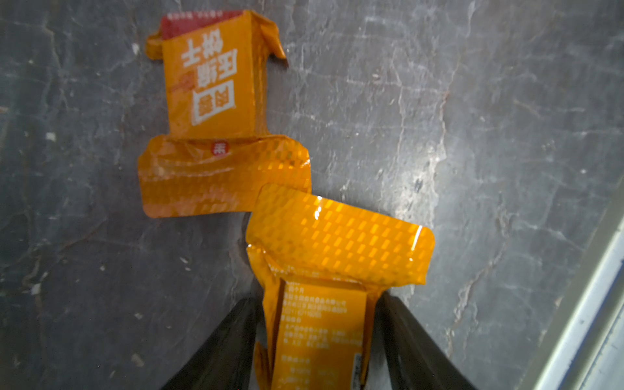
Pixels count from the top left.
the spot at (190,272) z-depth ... 3.8 inches
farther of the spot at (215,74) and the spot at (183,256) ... The spot at (183,256)
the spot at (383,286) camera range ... 3.2 inches
